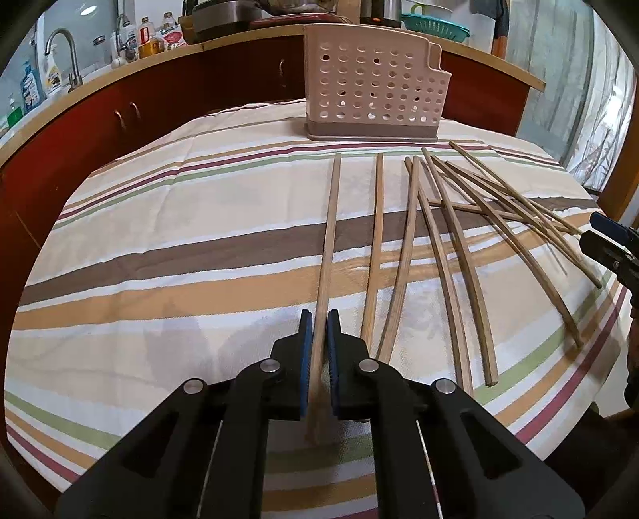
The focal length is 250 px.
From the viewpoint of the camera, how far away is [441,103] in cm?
24.8

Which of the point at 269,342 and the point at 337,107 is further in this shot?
the point at 337,107

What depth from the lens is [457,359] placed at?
11.3cm

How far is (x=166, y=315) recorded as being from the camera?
12.9 cm

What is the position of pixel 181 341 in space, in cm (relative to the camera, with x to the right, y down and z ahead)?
(-8.0, 4.8, 12.0)

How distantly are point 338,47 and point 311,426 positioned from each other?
1.018 ft

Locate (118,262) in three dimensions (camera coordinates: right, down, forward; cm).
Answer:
(-16.8, 0.4, 15.5)

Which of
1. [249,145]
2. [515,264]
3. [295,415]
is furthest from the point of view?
[249,145]

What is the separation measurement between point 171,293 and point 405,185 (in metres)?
0.213

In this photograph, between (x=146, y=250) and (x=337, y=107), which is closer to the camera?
(x=146, y=250)

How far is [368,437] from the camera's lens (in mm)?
91

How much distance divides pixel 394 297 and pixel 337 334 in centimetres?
5.4

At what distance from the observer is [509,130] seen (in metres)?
0.519

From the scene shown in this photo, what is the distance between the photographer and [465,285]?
0.145 m

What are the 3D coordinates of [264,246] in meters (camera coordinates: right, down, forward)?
(-0.038, -0.008, 0.165)

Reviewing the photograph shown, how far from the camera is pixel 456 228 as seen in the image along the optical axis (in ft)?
0.560

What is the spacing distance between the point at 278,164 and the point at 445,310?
7.87 inches

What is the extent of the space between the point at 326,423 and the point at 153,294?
5.30 inches

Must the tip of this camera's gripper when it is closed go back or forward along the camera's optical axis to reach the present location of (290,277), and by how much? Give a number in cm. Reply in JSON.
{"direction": "forward", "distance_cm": 1.9}

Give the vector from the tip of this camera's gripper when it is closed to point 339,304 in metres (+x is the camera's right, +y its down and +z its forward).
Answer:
(0.011, -0.008, 0.007)

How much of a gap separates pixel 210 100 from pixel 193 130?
57.4 cm

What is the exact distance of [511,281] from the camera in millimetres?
145

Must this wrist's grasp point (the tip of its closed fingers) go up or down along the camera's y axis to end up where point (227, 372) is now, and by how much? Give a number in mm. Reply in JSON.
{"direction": "down", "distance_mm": 24}

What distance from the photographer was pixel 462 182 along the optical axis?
0.213 m

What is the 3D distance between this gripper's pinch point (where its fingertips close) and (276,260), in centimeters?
5.1

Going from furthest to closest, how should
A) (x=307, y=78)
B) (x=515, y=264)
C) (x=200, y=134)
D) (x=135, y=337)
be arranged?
(x=200, y=134)
(x=307, y=78)
(x=515, y=264)
(x=135, y=337)
